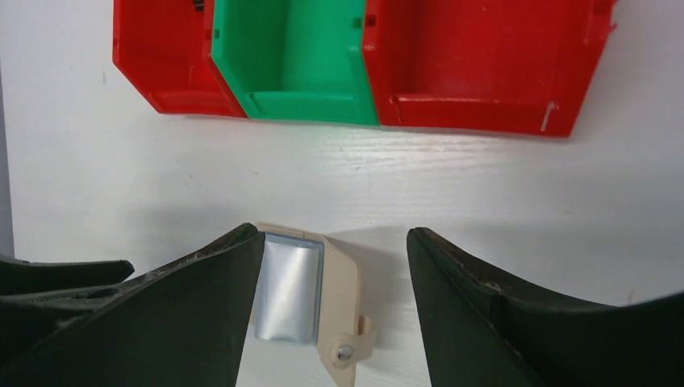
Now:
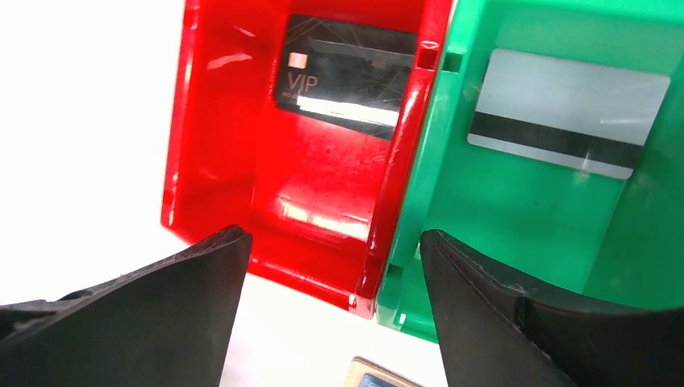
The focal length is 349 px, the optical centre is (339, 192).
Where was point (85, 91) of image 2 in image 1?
[92, 110]
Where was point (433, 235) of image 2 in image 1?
on the gripper
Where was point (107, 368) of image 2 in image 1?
on the gripper
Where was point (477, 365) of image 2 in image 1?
on the gripper
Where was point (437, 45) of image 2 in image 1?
out of view
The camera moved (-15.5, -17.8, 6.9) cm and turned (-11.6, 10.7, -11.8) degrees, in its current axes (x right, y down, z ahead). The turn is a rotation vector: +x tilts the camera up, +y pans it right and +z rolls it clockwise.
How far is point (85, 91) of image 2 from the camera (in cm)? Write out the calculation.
Match in image 1: (92, 110)
Lens distortion: small
With the camera's turn undone = (92, 110) rotated by (11.6, -10.7, 11.8) degrees = (-17, -65)
Disparity in y = -65 - 91 = -156 px
Pixels from centre = -65 - 192 = -257 px
Depth = (focal length × move down - pixels from centre × move ahead) / disparity = (349 × (-17.8) - (-257) × 6.9) / (-156) = (-6212.2 - (-1773.3)) / (-156) = -4438.9 / (-156) = 28.5 cm
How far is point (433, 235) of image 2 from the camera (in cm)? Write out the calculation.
Match in image 1: it moves with the camera, so can't triangulate
Estimated depth ≈ 13.2 cm
